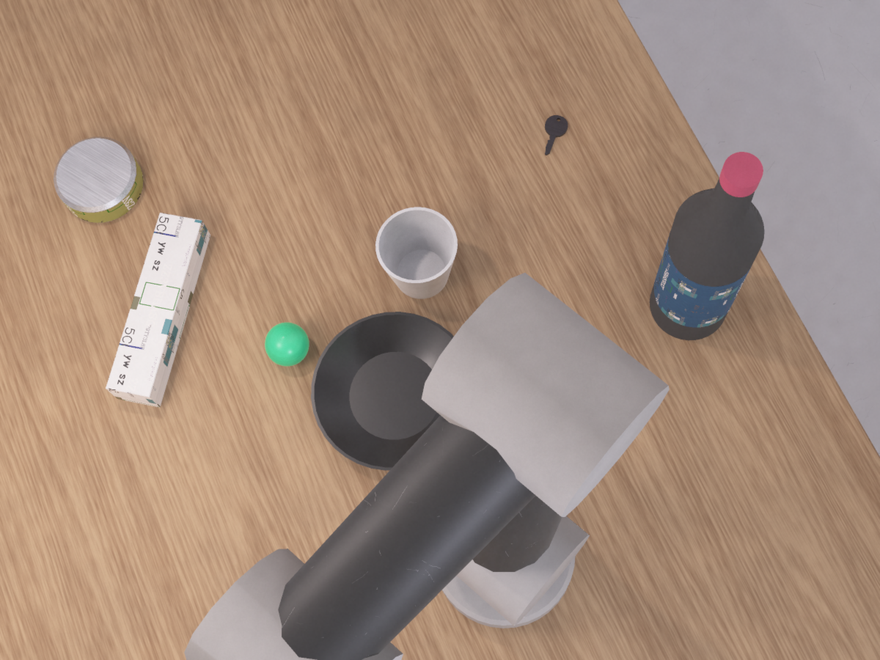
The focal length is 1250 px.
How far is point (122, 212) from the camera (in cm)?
128.0
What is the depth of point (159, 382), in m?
1.21
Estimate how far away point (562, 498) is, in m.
0.69
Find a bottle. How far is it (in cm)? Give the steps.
Pixel: (709, 252)
Edge pixels: (672, 225), (752, 265)
Size in the image = √((752 − 672)² + (265 − 225)²) = 89 px
Real size ≈ 7.3 cm
Depth = focal length × real size ÷ size in the image = 1250 × 7.3 ÷ 89 = 102.5 cm
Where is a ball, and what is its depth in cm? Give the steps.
Pixel: (287, 344)
Edge pixels: (271, 328), (302, 360)
Size in the image = √((302 − 271)² + (360 − 328)²) = 45 px
Real size ≈ 4.2 cm
Depth = focal length × real size ÷ size in the image = 1250 × 4.2 ÷ 45 = 116.7 cm
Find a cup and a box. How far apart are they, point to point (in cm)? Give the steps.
Cup: pixel (417, 251), depth ≈ 125.8 cm
Box: pixel (158, 310), depth ≈ 121.4 cm
Difference across the image ≈ 25.7 cm
Depth difference = 125.8 − 121.4 = 4.4 cm
Distance = √(difference across the image² + depth difference²) = √(25.7² + 4.4²) = 26.1 cm
